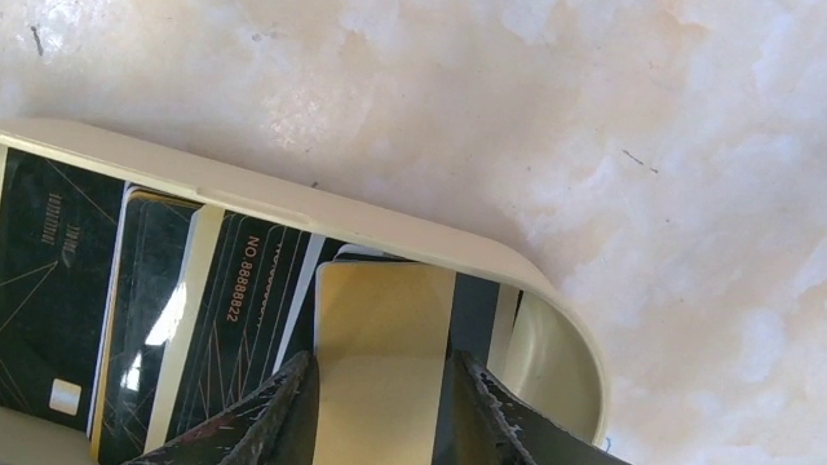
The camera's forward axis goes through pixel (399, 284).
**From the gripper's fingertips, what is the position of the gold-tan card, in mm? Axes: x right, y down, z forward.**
(-1, -16, -4)

